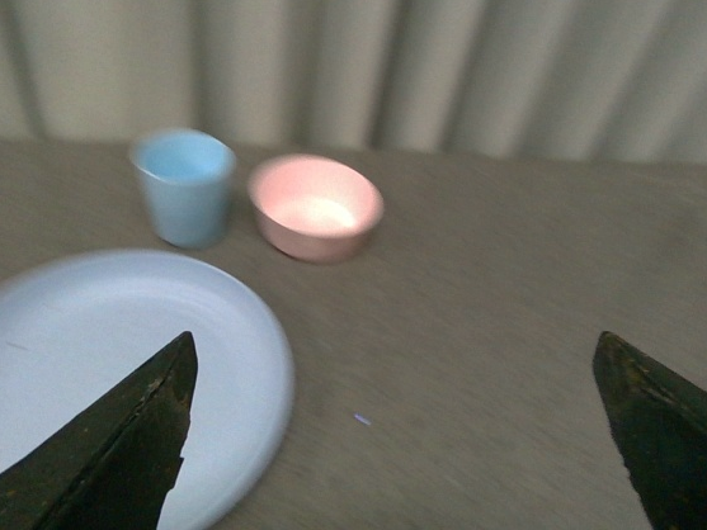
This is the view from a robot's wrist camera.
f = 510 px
Which edge of the image, left or right, is the gripper closer to than the light-blue cup is?
Answer: right
Going to the light-blue cup and then back again, does the gripper move leftward first, in the camera's view?
Answer: yes
